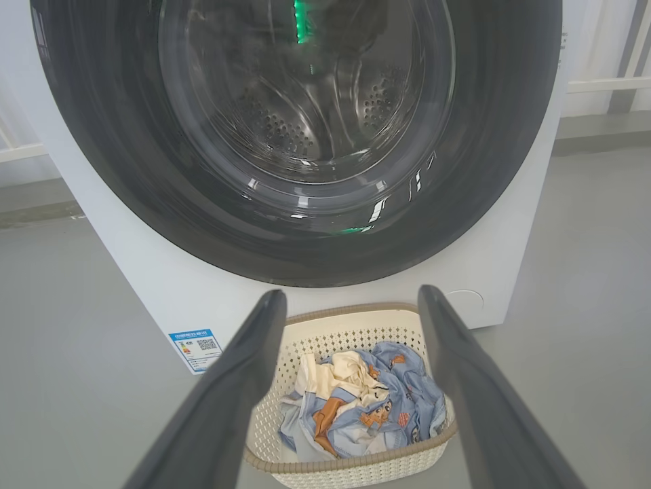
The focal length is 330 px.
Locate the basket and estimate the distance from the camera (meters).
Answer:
(349,333), 0.549 meters

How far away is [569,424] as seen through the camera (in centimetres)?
45.0

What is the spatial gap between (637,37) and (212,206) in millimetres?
1547

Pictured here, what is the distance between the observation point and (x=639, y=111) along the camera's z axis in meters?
1.257

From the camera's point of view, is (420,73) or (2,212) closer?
(420,73)

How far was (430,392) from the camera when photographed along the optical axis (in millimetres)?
473

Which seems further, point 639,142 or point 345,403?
point 639,142

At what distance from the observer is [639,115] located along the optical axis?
4.045 feet

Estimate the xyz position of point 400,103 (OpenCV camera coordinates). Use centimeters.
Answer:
(9.2, -17.3, 40.3)

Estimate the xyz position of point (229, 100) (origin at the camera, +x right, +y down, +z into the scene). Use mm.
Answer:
(-108, -163, 389)

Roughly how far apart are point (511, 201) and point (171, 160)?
0.423 m

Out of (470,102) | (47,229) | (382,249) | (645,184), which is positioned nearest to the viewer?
(470,102)

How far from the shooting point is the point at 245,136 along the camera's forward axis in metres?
0.416

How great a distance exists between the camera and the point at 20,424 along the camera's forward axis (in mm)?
599

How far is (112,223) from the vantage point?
1.393ft

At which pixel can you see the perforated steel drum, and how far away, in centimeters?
(308, 123), 41.9 centimeters

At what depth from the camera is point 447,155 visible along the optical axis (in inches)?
14.67

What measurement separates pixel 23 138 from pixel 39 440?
3.084ft

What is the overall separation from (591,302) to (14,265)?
4.793 feet
